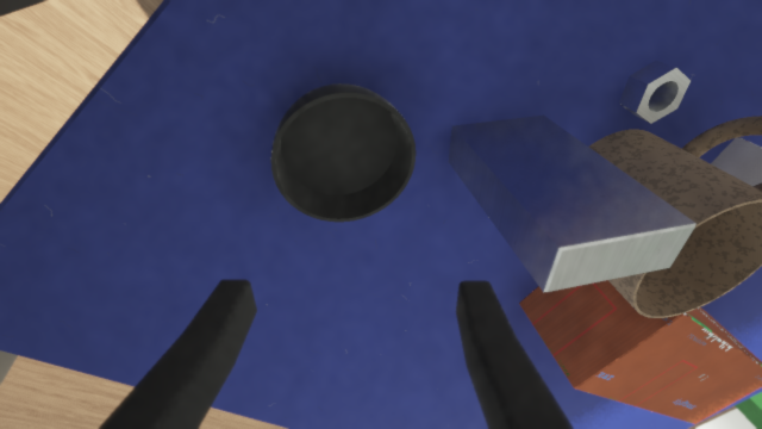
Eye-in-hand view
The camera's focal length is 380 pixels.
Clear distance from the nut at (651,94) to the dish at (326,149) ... 0.12 m
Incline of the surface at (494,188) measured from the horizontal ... 90°
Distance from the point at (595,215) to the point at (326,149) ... 0.12 m
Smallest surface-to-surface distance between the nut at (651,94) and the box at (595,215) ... 0.05 m
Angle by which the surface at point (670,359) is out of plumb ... 90°
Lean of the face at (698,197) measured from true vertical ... 0°
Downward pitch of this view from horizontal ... 51°
